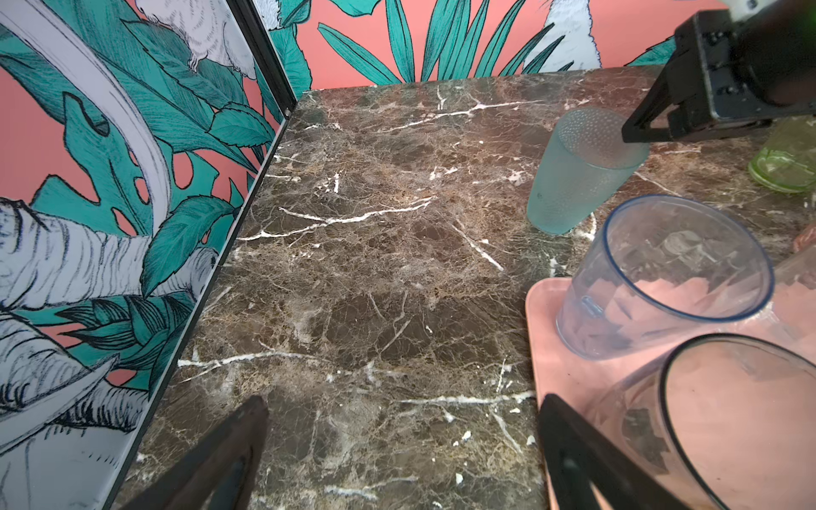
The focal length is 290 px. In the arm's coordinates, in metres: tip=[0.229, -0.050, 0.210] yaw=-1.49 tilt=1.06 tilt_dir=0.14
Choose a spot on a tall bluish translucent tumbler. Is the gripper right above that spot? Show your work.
Tall bluish translucent tumbler: pixel (587, 163)
Going straight down, the gripper lands at: (421, 439)
Offset right in the image ≈ 0.166 m
Offset up in the image ≈ 0.189 m
Image right, in the arm's axes = (cos(yaw), sin(yaw)) = (cos(-1.49), sin(-1.49)) = (0.081, -0.997)
Image up, in the arm's axes = (-sin(yaw), cos(yaw)) = (0.997, 0.081)
Move = offset right · image right + offset up · image up = 0.166 · (0.081, -0.997) + 0.189 · (0.997, 0.081) = (0.202, -0.150) m
Target = tip + move = (0.229, -0.050) + (0.202, -0.150) = (0.431, -0.200) m
Distance to move = √(0.202² + (-0.150)²) = 0.252 m
Lined up (within 0.02 m)? 0.252 ≥ 0.02, so no
